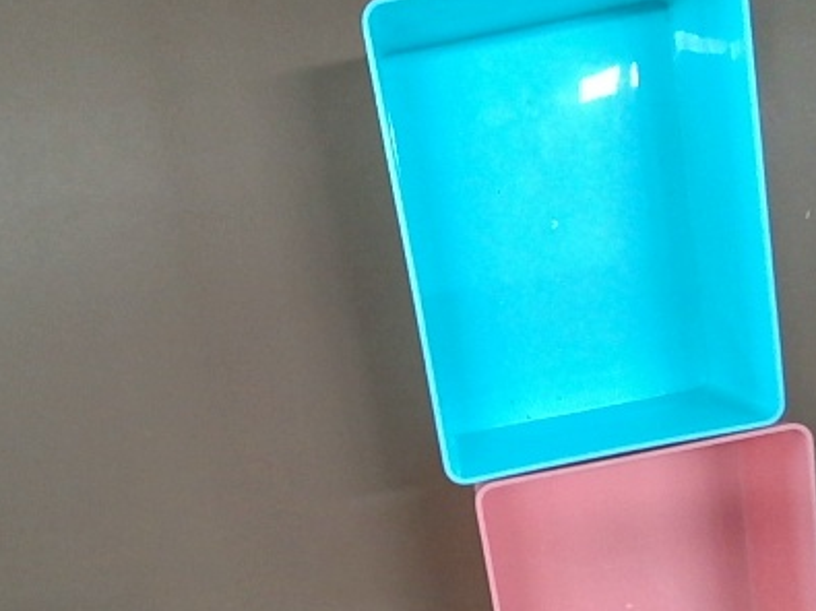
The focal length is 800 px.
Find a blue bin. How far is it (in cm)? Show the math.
Position in the image: (567, 102)
Endpoints: (404, 241), (764, 174)
Apparent size = √((764 - 404)² + (241 - 174)²) = 366 px
Real size ≈ 25.6 cm
Distance = focal length · real size / apparent size = 800 · 25.6 / 366 = 56.0 cm
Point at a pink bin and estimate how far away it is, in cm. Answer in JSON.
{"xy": [657, 572], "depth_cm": 68.4}
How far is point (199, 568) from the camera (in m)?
0.673
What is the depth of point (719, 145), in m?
0.556
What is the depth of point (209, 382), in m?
0.642
